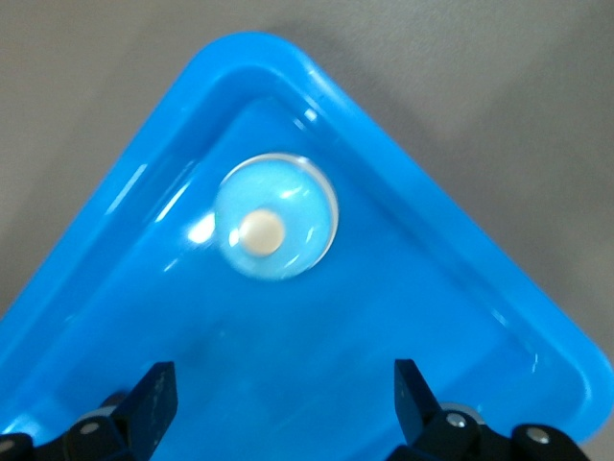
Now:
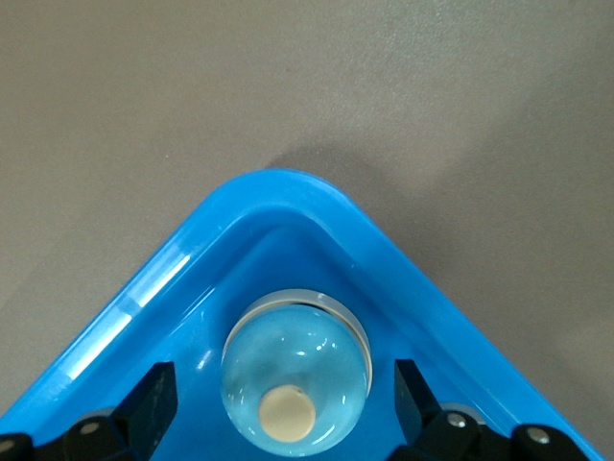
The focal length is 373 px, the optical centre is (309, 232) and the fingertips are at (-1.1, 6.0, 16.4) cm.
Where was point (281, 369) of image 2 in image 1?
[259, 202]
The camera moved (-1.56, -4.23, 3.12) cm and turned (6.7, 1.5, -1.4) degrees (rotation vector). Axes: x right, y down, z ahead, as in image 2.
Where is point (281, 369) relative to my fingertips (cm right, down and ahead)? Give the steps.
Same point in image 1: (259, 202)
Lens distortion: small
Corrected for the turn = (259, 202) rotated by (-6.7, -1.5, 1.4) degrees = (249, 244)
Shift in y = 244 − 369 = -125 px
Pixels from centre = 244 − 232 = 12 px
Depth = (focal length × move down − pixels from centre × move ahead) ÷ shift = (373 × (-4.23) − 12 × 3.12) ÷ (-125) = (-1577.79 − 37.44) ÷ (-125) = -1615.23 ÷ (-125) = 12.9 cm
Right of the camera = (x − centre x) × depth ÷ focal length = (281 − 309) × 12.9 ÷ 373 = -1.0 cm
Down from the camera = (y − centre y) × depth ÷ focal length = (369 − 232) × 12.9 ÷ 373 = 4.7 cm
From the fingertips = (right, down, depth) − fingertips = (-1.0, 4.7, 12.9) − (-1.1, 6.0, 16.4) = (0.1, -1.3, -3.5) cm
Between the fingers? maybe
